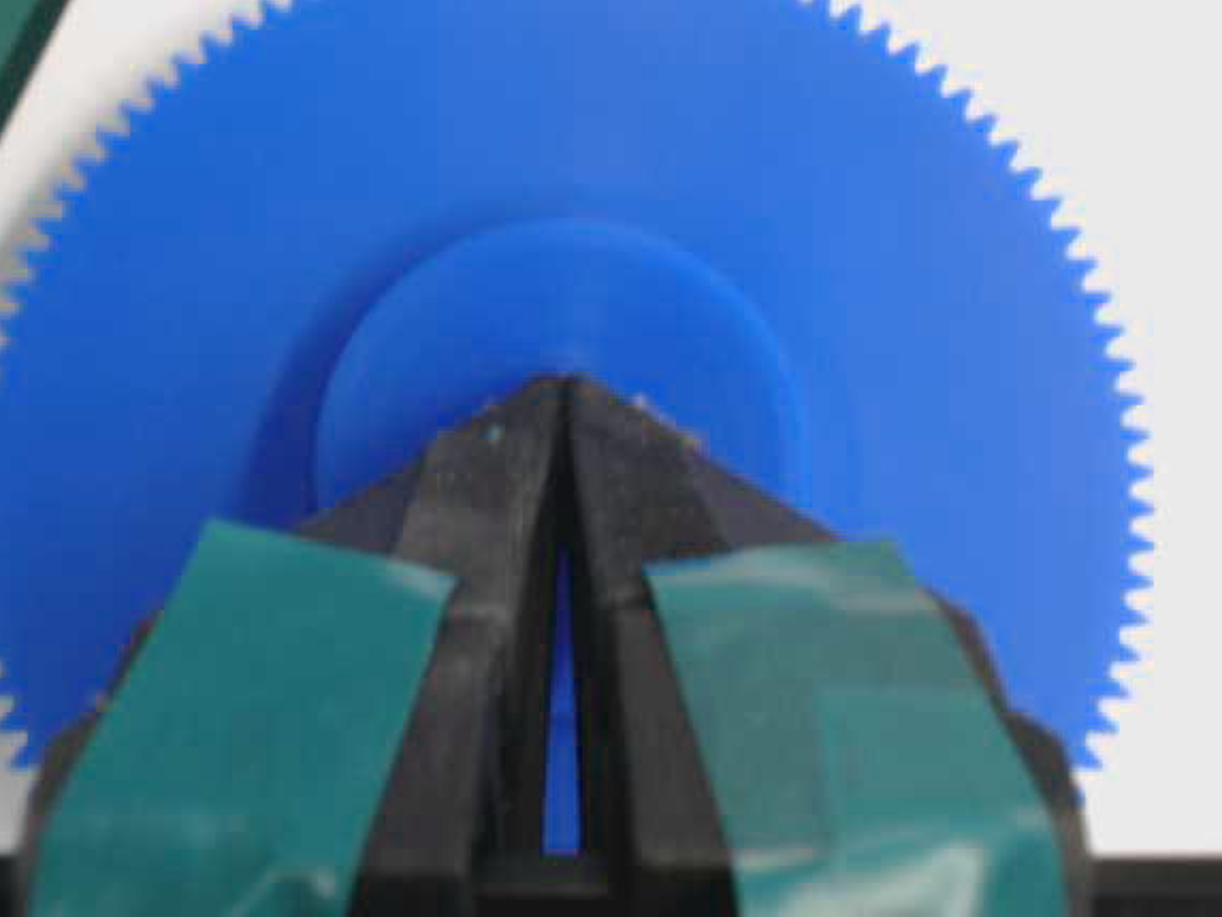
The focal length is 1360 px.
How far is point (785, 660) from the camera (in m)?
0.06
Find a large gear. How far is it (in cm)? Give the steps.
Location: (775, 235)
Edges: (7, 344), (1106, 347)
Size in the image = sqrt((1106 - 7)^2 + (347 - 344)^2) = 1099 px
True size: about 10.4 cm
Depth = focal length * true size / size in the image = 1360 * 10.4 / 1099 = 12.9 cm
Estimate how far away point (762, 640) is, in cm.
6.5
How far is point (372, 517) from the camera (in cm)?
8.8
